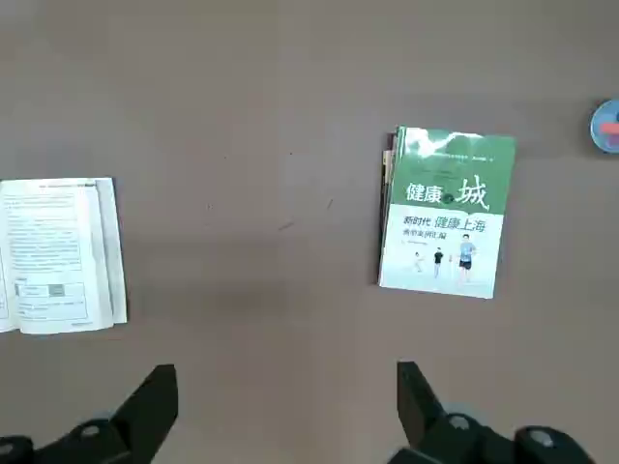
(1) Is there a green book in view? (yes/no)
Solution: yes
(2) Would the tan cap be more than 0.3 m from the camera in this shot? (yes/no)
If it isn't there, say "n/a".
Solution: n/a
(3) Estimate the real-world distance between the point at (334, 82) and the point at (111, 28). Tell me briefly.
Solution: Straight-line distance, the point at (334, 82) to the point at (111, 28): 0.346 m.
